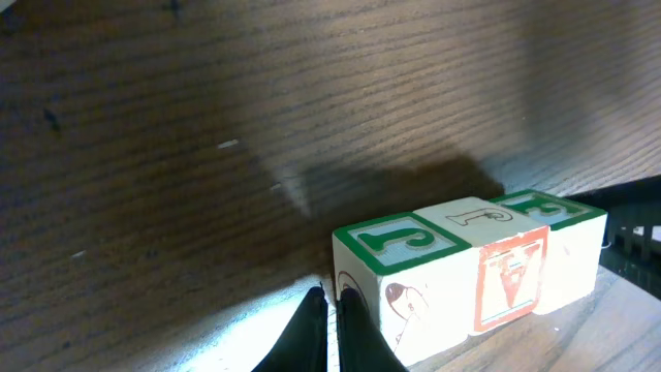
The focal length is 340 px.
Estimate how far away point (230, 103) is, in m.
0.090
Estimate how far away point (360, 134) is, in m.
0.107
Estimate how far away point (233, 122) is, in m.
0.091
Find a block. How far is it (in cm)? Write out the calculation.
Position in the image: (574, 220)
Edges: (543, 193), (583, 295)
Span in pixels = sqrt((583 - 543)^2 + (295 - 193)^2) = 110 px
Actual span: about 3.7 cm
Depth = focal length * actual span / span in pixels = 340 * 3.7 / 110 = 11.4 cm
